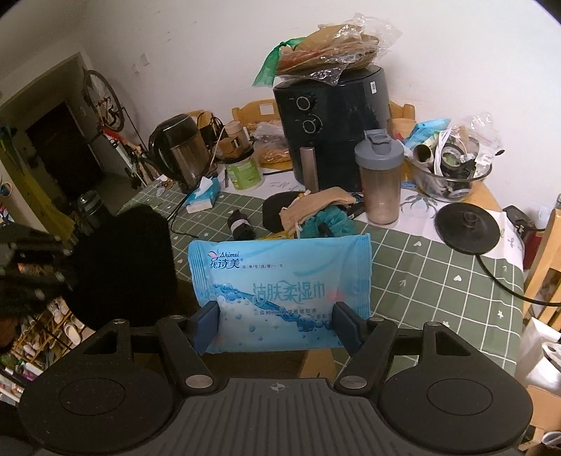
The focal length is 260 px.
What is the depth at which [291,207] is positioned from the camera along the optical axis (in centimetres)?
43.3

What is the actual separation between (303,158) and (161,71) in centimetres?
133.6

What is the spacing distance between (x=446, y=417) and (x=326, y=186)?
59.5 cm

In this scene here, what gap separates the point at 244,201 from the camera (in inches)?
27.87

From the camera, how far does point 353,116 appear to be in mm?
465

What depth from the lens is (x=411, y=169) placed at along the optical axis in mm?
509

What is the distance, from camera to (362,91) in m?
0.43

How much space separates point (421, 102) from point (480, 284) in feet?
1.80

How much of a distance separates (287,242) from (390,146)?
1.064ft

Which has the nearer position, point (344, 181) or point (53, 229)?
point (344, 181)

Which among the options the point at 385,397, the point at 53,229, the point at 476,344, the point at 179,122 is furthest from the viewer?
the point at 53,229

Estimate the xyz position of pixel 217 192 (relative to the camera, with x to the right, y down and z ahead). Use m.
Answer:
(-0.182, -0.155, 0.779)

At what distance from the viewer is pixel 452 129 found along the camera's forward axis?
42.5cm

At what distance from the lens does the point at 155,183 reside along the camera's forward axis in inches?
40.41

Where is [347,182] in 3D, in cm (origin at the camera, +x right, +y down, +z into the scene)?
(15.8, -13.6, 56.7)

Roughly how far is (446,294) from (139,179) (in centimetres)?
241.0

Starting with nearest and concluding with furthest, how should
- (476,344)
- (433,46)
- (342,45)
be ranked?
(476,344) → (342,45) → (433,46)

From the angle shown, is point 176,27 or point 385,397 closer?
point 385,397

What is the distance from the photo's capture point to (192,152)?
2.555ft

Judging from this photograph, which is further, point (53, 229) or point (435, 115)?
point (53, 229)

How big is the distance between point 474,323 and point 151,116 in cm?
211.7

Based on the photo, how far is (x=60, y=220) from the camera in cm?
201.5

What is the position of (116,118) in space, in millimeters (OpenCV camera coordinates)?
(-1323, -1023, 1694)
